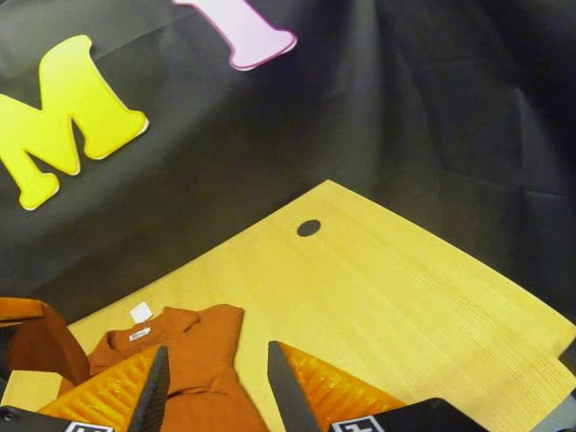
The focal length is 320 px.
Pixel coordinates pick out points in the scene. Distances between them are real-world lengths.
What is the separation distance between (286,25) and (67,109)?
1.780ft

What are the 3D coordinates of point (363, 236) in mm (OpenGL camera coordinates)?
(142, -42, -562)

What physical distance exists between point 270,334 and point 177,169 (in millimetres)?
424

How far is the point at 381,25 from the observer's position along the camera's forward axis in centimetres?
69.5

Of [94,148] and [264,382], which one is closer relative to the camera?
[264,382]

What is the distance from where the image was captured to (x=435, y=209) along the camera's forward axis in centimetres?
99.2

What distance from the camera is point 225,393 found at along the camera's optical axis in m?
0.357

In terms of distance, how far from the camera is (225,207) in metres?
0.705

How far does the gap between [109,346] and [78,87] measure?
2.061 ft

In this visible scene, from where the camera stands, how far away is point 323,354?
37.9cm

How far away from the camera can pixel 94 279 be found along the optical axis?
0.636m

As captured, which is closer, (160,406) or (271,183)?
(160,406)

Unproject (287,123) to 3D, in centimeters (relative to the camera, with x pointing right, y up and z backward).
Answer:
(0.6, 24.3, -69.2)

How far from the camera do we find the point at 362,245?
542mm

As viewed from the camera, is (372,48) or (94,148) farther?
(372,48)

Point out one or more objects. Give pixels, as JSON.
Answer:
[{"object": "sleeve", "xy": [45, 348]}]

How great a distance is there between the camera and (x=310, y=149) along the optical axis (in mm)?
743

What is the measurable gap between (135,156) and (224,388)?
521 mm
